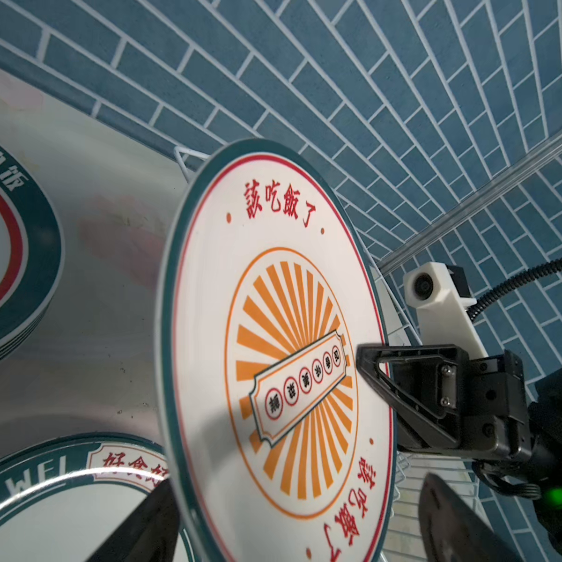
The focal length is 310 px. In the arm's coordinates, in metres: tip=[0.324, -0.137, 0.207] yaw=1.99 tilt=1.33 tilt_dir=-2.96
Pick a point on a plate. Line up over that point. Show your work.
Plate: at (279, 428)
Spot straight below the gripper: (264, 500)
Offset right in the image ≈ 0.006 m
Offset up in the image ≈ 0.024 m
Image right, in the arm's axes = (cos(yaw), sin(yaw)) = (cos(1.99), sin(1.99)) = (-0.407, 0.913)
Image up, in the arm's axes = (-sin(yaw), cos(yaw)) = (-0.913, -0.407)
Move = offset right × image right + offset up × image up = 0.006 × (-0.407, 0.913) + 0.024 × (-0.913, -0.407) = (-0.024, -0.004) m
Goal = tip + move = (0.324, -0.137) + (-0.024, -0.004) = (0.300, -0.141) m
Length of the move = √((-0.024)² + (-0.004)²) = 0.024 m
Lined up to begin with (within 0.02 m)? 0.024 ≥ 0.02, so no
